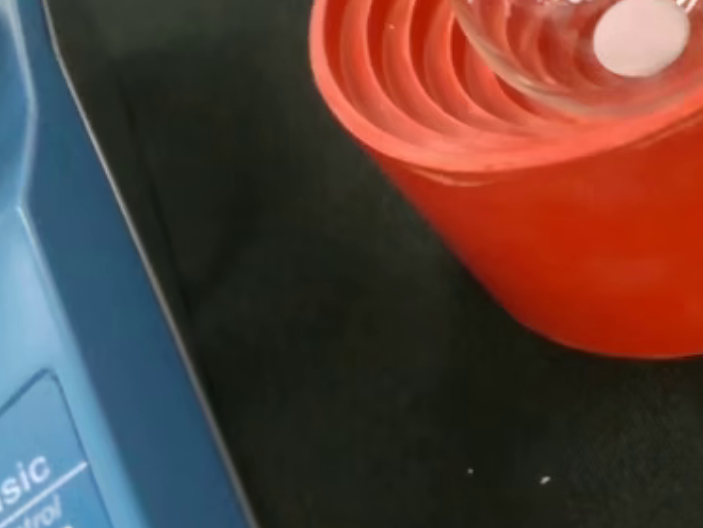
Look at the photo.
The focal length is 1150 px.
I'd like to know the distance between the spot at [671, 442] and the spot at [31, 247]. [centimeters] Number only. 9.4
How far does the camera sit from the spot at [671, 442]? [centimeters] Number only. 16.3
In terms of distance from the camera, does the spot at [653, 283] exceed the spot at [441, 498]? No.
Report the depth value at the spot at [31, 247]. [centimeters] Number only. 16.3
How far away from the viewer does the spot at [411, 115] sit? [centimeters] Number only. 16.7
